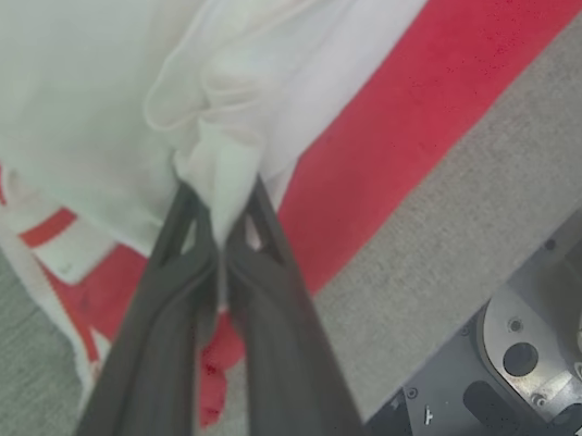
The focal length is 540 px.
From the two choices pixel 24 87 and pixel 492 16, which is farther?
pixel 492 16

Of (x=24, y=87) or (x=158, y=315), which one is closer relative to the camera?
(x=158, y=315)

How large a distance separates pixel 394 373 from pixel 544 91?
0.281 feet

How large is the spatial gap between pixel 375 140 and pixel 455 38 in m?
0.030

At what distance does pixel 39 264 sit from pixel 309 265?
0.060 meters

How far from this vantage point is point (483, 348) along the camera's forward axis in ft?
1.405

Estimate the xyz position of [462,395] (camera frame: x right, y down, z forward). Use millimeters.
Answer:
(131, 134, 439)

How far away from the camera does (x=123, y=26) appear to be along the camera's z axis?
3.71 inches

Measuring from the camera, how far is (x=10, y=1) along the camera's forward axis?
8.8cm

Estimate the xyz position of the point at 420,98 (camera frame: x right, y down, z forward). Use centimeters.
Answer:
(3.0, -2.8, 12.3)

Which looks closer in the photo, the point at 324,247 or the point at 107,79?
the point at 107,79

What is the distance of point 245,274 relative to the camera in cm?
7.8

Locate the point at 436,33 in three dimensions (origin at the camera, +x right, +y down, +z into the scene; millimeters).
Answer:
(33, -42, 118)

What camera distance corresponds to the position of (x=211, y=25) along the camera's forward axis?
0.306 ft

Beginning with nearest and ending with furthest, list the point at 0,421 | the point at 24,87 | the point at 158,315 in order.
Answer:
the point at 158,315
the point at 24,87
the point at 0,421

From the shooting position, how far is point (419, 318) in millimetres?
151

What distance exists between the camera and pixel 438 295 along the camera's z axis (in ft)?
0.491

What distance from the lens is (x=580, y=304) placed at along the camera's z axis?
423mm

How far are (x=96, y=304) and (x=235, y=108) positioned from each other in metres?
0.051

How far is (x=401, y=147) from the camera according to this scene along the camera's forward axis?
4.96 inches

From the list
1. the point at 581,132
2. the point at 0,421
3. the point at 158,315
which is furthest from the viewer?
the point at 581,132

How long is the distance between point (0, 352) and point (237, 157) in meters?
0.069
